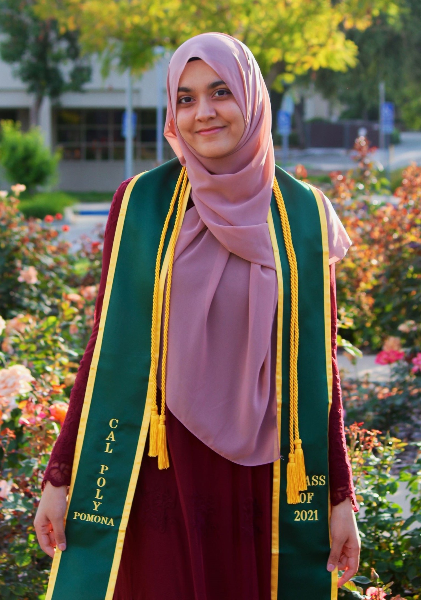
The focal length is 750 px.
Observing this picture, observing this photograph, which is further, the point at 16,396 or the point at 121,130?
the point at 121,130

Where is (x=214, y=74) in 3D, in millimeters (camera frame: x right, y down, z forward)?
(8, -522, 1738)

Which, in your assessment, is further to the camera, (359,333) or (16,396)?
(359,333)

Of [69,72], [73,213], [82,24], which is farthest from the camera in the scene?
[69,72]

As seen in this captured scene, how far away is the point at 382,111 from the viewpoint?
22109 mm

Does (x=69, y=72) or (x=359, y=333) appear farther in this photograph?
(x=69, y=72)

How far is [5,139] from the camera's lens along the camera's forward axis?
63.4 feet

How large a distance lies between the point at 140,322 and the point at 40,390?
114 cm

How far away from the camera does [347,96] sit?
117 ft

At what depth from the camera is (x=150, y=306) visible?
1.77 m

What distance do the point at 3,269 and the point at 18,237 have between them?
293mm

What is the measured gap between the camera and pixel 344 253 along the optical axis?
1.88 m

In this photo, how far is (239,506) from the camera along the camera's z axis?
5.80 feet

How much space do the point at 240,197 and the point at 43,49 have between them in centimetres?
2460

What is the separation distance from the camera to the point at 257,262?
1749 mm

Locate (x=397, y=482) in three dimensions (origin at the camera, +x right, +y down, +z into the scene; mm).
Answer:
(648, 636, 2605)

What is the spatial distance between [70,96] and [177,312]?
84.1ft

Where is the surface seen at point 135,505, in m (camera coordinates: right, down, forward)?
(-0.18, 0.49, 1.80)

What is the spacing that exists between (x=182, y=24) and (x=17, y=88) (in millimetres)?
18979

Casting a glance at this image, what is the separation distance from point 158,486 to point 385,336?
3.31 meters

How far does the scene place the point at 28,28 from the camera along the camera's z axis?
2414 centimetres

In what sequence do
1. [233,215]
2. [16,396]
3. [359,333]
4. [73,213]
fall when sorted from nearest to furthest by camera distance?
[233,215] → [16,396] → [359,333] → [73,213]

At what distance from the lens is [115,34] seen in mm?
8742
